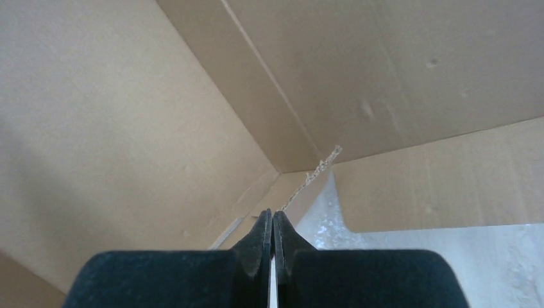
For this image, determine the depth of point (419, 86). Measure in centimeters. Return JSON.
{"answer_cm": 16.4}
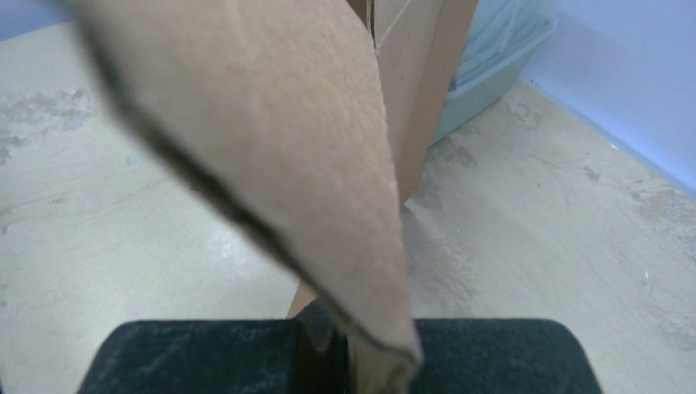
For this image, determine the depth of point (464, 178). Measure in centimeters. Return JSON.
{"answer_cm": 44.2}
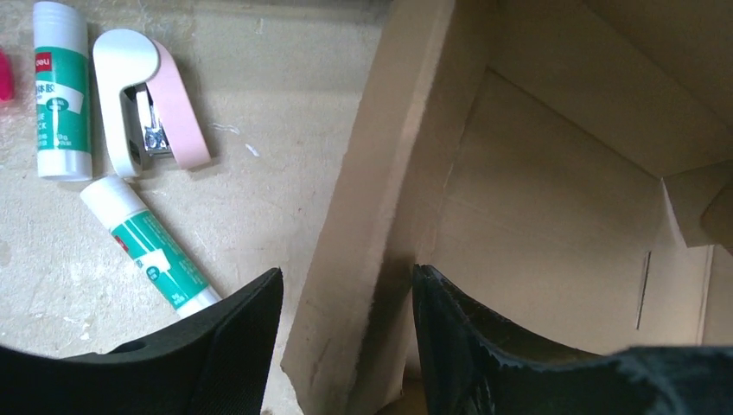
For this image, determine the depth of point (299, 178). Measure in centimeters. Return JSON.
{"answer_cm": 21.5}
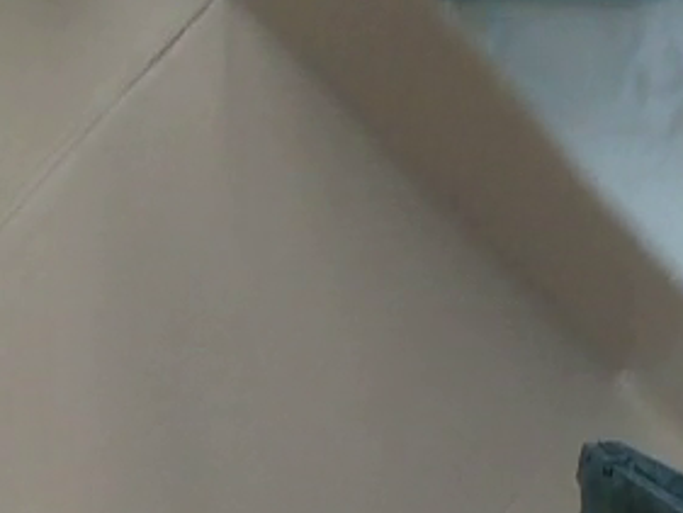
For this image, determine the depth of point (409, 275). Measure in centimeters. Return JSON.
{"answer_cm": 32.3}
